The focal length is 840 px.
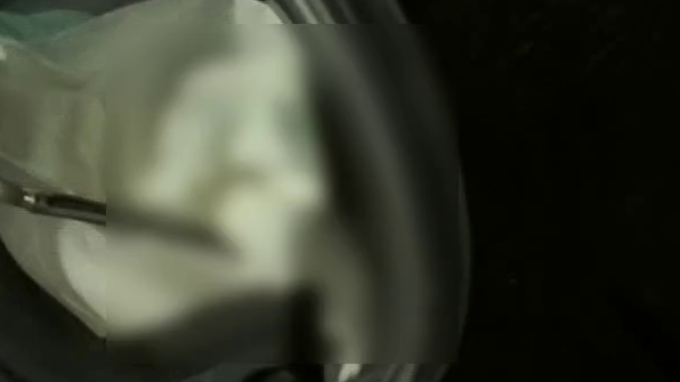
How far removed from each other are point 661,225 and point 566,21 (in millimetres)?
70

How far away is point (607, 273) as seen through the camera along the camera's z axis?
0.886 feet

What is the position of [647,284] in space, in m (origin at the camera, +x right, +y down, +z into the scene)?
(0.097, 0.030, 0.270)

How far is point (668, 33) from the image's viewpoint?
0.258 metres

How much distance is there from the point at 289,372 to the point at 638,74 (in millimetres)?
175

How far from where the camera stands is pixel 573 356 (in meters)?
0.275

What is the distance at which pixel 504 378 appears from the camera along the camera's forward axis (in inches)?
10.92

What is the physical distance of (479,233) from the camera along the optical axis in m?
0.271

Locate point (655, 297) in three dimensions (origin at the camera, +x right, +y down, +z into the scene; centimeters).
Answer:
(10.0, 3.4, 27.0)

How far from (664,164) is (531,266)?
0.165 feet

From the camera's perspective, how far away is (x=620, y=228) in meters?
0.268

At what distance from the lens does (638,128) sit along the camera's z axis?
0.263 m

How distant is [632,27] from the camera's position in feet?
0.847

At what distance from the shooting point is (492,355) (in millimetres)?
276

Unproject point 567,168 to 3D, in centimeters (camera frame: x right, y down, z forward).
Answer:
(7.0, -0.7, 26.6)

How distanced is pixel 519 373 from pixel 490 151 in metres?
0.074

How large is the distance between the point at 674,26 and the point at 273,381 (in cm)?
18.8
